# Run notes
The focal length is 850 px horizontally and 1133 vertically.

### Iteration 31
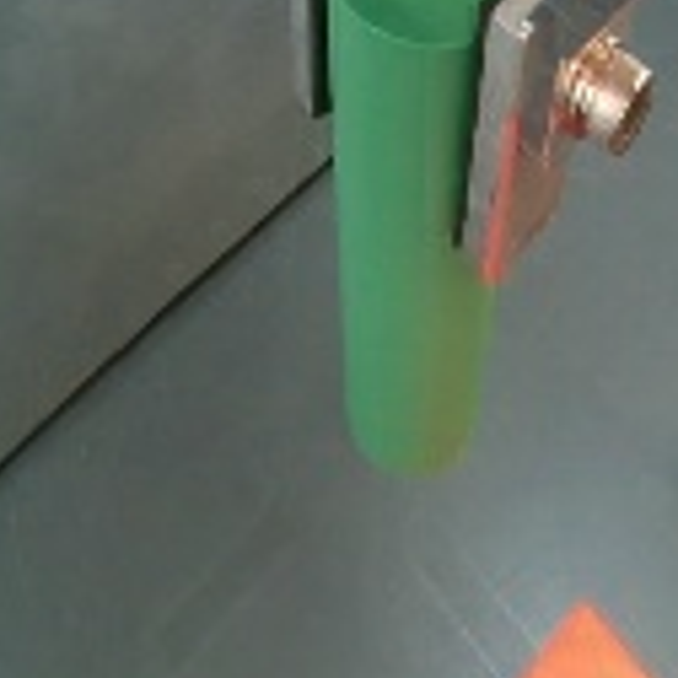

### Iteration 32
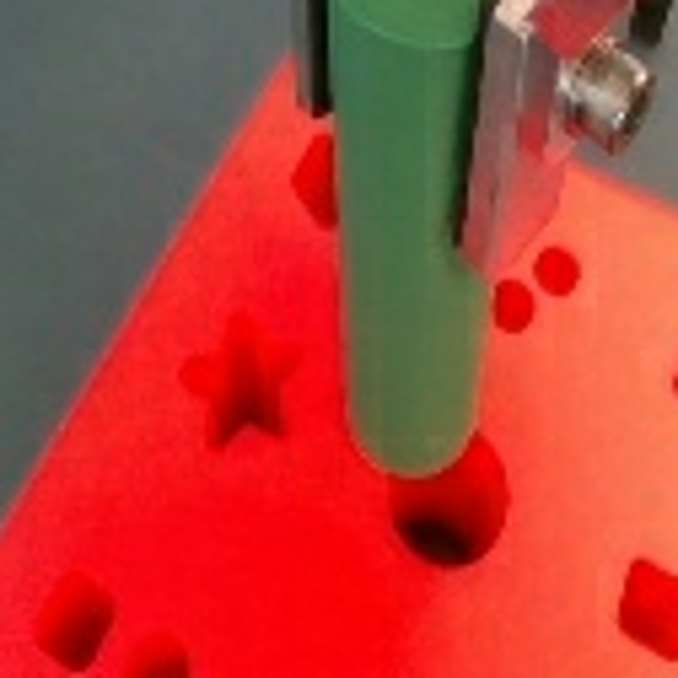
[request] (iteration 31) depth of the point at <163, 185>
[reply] 17.7 inches
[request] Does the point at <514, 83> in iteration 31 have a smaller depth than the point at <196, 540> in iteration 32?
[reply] yes
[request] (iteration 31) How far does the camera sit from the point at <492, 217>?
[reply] 5.1 inches
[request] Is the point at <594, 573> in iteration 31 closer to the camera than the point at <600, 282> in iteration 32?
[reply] no
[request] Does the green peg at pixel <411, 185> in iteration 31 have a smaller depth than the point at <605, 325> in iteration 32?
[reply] yes
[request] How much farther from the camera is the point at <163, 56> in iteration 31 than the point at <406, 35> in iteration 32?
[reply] 12.9 inches
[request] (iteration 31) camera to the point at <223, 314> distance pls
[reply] 18.2 inches
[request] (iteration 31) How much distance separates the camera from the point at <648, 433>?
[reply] 16.8 inches
